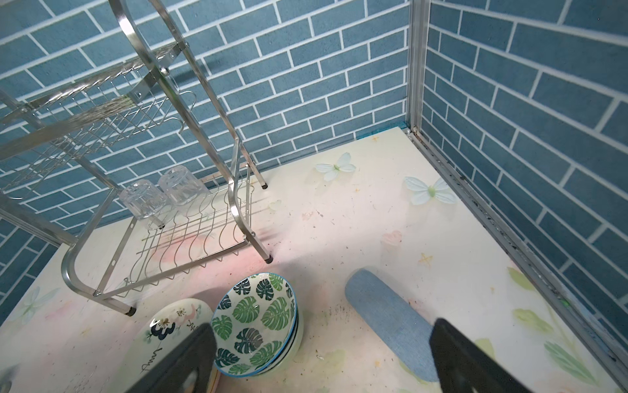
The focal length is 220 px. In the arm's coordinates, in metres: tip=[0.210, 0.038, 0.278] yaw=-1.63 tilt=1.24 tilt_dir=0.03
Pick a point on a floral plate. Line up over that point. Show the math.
Floral plate: pixel (182, 315)
Going straight down, the gripper lands: below the image
Error right in the image ≈ -0.313 m
Error up in the image ≈ 0.114 m
Image right, in the arm's axes = (cos(yaw), sin(yaw)) = (cos(-1.63), sin(-1.63)) = (-0.059, -0.998)
Image up, in the arm's axes = (-sin(yaw), cos(yaw)) = (0.998, -0.059)
Move = error right × image right + error up × image up = -0.313 × (-0.059, -0.998) + 0.114 × (0.998, -0.059) = (0.132, 0.306) m
Target = tip + move = (0.210, 0.038) + (0.132, 0.306) = (0.342, 0.344) m
Distance to move = √(0.132² + 0.306²) = 0.333 m
Lined up already (within 0.02 m)? 0.333 ≥ 0.02, so no
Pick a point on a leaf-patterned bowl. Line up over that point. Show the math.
Leaf-patterned bowl: pixel (253, 318)
Going straight down, the gripper lands: below the image
Error right in the image ≈ -0.160 m
Error up in the image ≈ 0.091 m
Image right, in the arm's axes = (cos(yaw), sin(yaw)) = (cos(-1.63), sin(-1.63)) = (-0.059, -0.998)
Image up, in the arm's axes = (-sin(yaw), cos(yaw)) = (0.998, -0.059)
Move = error right × image right + error up × image up = -0.160 × (-0.059, -0.998) + 0.091 × (0.998, -0.059) = (0.100, 0.154) m
Target = tip + move = (0.210, 0.038) + (0.100, 0.154) = (0.310, 0.192) m
Distance to move = √(0.100² + 0.154²) = 0.184 m
Lined up already (within 0.02 m)? 0.184 ≥ 0.02, so no
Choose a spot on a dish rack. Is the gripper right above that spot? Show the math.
Dish rack: pixel (73, 126)
Going straight down, the gripper lands: below the image
Error right in the image ≈ -0.250 m
Error up in the image ≈ 0.191 m
Image right, in the arm's axes = (cos(yaw), sin(yaw)) = (cos(-1.63), sin(-1.63)) = (-0.059, -0.998)
Image up, in the arm's axes = (-sin(yaw), cos(yaw)) = (0.998, -0.059)
Move = error right × image right + error up × image up = -0.250 × (-0.059, -0.998) + 0.191 × (0.998, -0.059) = (0.205, 0.238) m
Target = tip + move = (0.210, 0.038) + (0.205, 0.238) = (0.415, 0.276) m
Distance to move = √(0.205² + 0.238²) = 0.314 m
Lined up (within 0.02 m)? 0.314 ≥ 0.02, so no
